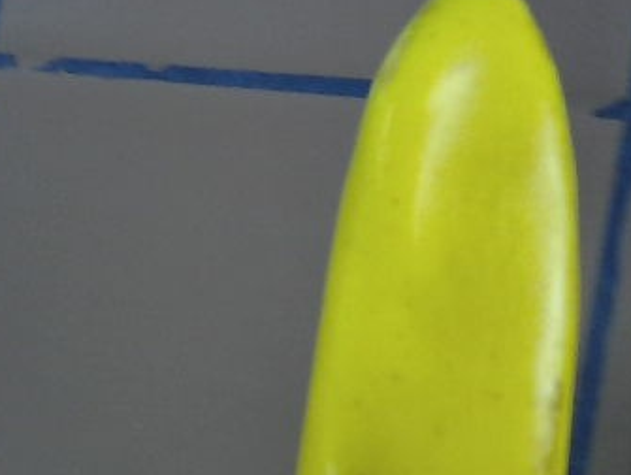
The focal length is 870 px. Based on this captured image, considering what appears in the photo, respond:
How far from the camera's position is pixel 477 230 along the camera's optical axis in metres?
0.13

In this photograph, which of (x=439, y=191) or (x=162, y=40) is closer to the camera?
(x=439, y=191)

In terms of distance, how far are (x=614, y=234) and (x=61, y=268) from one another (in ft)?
1.03

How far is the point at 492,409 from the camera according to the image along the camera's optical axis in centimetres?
12.8

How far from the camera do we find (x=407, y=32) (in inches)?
6.22

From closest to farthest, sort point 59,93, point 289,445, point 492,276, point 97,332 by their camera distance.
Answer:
point 492,276 < point 289,445 < point 97,332 < point 59,93

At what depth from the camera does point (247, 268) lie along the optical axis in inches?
18.48

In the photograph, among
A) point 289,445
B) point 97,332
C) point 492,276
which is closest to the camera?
point 492,276

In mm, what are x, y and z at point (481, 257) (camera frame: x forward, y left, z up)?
(130, -25, -3)

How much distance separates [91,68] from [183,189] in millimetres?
103

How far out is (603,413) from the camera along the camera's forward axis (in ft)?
1.27

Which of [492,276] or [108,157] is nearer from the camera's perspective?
[492,276]

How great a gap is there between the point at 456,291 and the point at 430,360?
0.01 meters

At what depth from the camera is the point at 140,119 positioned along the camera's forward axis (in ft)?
1.68

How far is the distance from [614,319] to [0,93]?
1.294 ft

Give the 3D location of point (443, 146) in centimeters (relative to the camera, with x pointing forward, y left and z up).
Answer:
(13.2, -1.9, 1.4)

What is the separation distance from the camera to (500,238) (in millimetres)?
131

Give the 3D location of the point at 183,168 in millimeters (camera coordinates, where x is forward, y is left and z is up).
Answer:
(494, 75, 39)

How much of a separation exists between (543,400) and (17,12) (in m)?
0.51

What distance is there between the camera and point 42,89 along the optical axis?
0.54 meters

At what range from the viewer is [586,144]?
0.41 metres

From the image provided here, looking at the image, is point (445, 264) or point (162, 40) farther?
point (162, 40)

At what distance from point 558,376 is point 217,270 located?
354 mm
